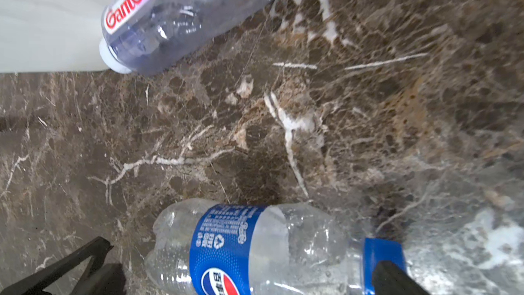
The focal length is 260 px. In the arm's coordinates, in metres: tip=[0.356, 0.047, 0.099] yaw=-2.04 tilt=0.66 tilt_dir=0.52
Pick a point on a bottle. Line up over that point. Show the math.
Bottle: pixel (273, 262)
Spot straight below the gripper: (296, 220)
Offset right in the picture ~ -0.006 m
Offset up in the picture ~ -0.017 m
Picture right, in the arm's axes = (cos(yaw), sin(yaw)) = (cos(-2.04), sin(-2.04)) = (-0.452, -0.892)
Picture up, in the arm's axes = (-sin(yaw), cos(yaw)) = (0.892, -0.452)
Move = offset right * picture right + offset up * picture up = -0.006 * (-0.452, -0.892) + (-0.017) * (0.892, -0.452) = (-0.012, 0.013) m
New position = tip + move = (0.356, 0.047) + (-0.012, 0.013) = (0.344, 0.060) m
Length of the move = sqrt((-0.012)**2 + 0.013**2) = 0.018 m
Lined up before the move (within 0.02 m)? 0.018 < 0.02, so yes
